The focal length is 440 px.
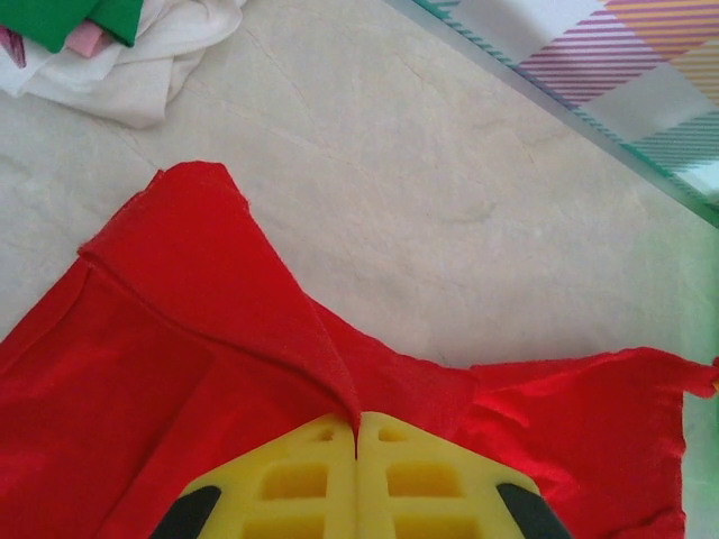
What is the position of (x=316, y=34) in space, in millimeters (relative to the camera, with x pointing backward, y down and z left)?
(-315, -170, 26)

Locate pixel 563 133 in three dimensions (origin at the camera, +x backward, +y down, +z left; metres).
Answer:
(-0.426, -0.134, -0.205)

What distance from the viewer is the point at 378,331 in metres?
0.313

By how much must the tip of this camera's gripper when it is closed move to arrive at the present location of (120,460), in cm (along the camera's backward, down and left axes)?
(-13.6, 6.5, 12.3)

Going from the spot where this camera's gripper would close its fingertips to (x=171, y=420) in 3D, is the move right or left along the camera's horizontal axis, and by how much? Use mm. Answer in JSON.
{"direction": "left", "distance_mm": 101}

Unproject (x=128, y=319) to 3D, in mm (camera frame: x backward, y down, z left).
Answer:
(-240, 27, 123)

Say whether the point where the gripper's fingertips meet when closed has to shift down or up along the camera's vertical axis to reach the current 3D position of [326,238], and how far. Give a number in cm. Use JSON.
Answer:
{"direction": "up", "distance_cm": 5.7}

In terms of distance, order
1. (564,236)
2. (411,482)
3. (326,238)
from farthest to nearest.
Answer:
1. (564,236)
2. (326,238)
3. (411,482)

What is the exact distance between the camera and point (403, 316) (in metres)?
0.324

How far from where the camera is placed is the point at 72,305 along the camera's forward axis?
0.227 m

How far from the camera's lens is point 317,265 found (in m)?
0.298

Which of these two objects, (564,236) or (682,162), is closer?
(564,236)

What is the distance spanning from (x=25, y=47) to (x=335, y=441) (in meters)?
0.233

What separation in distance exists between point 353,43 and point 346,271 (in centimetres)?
17.3

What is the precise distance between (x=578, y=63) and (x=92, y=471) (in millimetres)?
485

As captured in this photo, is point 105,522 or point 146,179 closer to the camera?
point 105,522

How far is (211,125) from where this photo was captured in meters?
0.276

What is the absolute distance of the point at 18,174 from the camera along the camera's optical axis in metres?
0.228

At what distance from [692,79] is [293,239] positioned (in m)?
0.389

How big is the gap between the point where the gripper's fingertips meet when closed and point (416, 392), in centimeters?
23.1

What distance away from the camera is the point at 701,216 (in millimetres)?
552

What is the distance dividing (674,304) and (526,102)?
0.936 ft

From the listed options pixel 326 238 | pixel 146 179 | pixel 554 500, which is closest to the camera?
pixel 146 179

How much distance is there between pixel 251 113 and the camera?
288 millimetres

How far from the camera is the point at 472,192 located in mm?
366

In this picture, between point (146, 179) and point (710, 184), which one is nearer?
point (146, 179)

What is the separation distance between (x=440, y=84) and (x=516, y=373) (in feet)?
0.802
